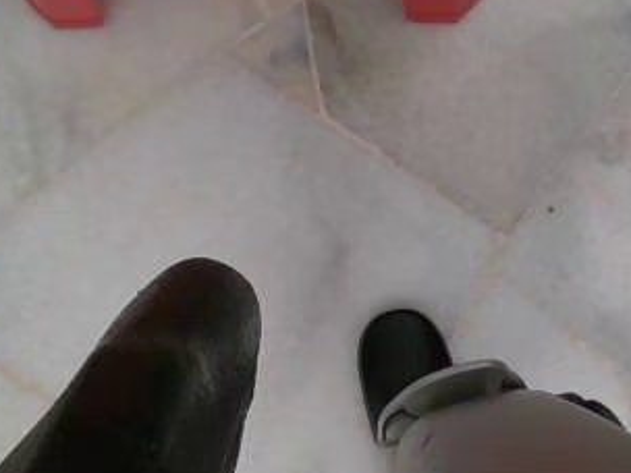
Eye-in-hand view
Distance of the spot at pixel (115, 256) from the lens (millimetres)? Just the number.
650

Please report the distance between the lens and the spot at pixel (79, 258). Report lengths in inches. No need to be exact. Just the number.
26

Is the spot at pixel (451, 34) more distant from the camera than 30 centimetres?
yes

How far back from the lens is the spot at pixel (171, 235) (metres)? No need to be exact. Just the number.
0.65

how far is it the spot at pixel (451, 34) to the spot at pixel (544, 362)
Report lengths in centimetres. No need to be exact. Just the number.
26

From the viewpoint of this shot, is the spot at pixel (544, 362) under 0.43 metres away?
no

